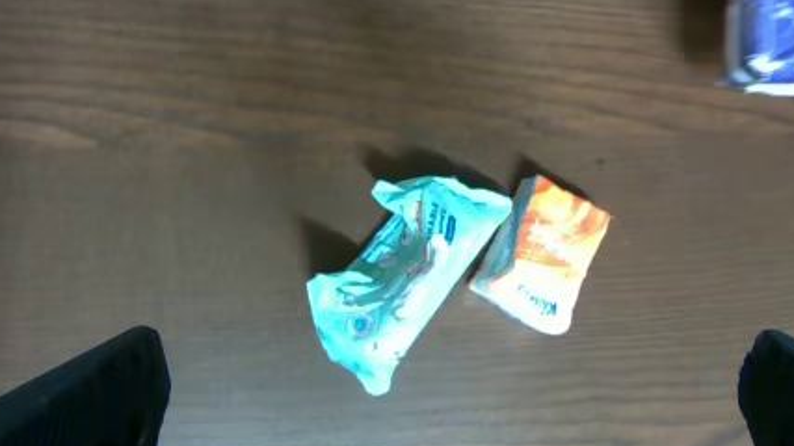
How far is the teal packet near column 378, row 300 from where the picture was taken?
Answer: 29.5 centimetres.
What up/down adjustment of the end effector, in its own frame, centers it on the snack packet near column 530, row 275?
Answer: 12.8 centimetres down.
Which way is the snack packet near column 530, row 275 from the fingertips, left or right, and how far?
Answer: 4.2 centimetres to the right.
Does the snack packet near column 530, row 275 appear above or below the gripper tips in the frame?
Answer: Above.
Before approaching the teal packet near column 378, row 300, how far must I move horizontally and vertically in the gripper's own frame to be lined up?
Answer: 3.6 centimetres to the left and 12.4 centimetres down.
